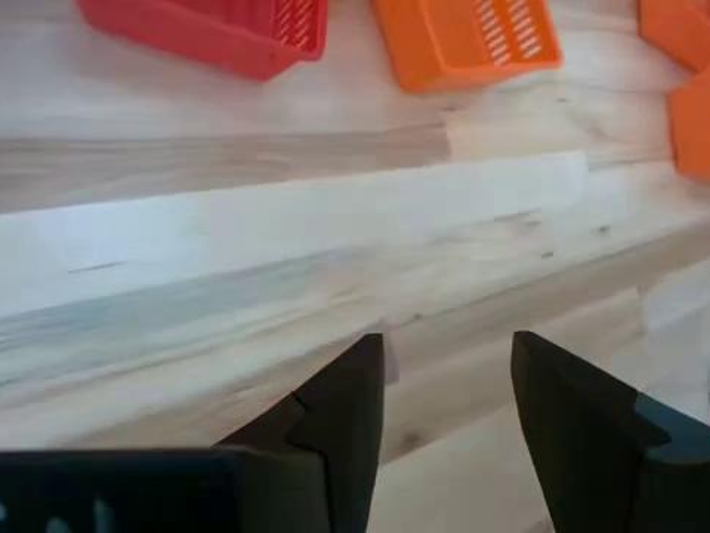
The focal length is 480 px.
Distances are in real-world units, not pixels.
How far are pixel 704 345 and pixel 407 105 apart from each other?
0.39 meters

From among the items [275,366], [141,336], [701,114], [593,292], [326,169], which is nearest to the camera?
[141,336]

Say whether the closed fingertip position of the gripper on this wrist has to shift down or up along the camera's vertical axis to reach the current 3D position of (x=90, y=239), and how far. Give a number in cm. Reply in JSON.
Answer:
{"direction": "up", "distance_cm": 3.3}

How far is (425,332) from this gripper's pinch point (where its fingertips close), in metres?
0.20

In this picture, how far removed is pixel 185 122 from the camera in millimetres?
264

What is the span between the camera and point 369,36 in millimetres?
323

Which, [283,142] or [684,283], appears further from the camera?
[684,283]

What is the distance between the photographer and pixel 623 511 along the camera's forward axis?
59 mm

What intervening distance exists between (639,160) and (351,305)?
34.5 centimetres

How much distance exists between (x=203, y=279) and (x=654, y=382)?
393 millimetres

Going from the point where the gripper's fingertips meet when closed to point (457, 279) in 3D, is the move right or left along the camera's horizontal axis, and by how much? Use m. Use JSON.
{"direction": "right", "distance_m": 0.050}

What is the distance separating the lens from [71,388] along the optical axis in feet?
0.74

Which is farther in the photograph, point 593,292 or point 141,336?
point 593,292

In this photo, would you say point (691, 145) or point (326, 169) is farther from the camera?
point (691, 145)

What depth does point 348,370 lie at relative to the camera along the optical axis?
8.5 cm

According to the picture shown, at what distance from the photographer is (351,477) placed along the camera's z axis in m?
0.07

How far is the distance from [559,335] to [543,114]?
7.26 inches

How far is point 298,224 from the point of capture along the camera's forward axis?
0.28m

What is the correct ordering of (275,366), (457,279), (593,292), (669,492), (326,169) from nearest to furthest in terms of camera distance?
1. (669,492)
2. (275,366)
3. (326,169)
4. (457,279)
5. (593,292)

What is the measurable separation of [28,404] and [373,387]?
0.20 meters

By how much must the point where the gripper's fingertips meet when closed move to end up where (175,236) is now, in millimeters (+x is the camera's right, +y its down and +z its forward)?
(-112, -36, 146)

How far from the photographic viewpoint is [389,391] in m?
0.29

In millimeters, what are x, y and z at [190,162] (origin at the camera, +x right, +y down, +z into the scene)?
(-86, -55, 262)

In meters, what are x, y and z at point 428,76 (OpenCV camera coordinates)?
(0.046, -0.118, 0.294)

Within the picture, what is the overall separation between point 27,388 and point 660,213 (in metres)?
0.51

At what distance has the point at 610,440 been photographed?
0.06 m

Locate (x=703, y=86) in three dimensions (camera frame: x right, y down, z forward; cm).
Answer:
(34.5, -17.9, 44.0)
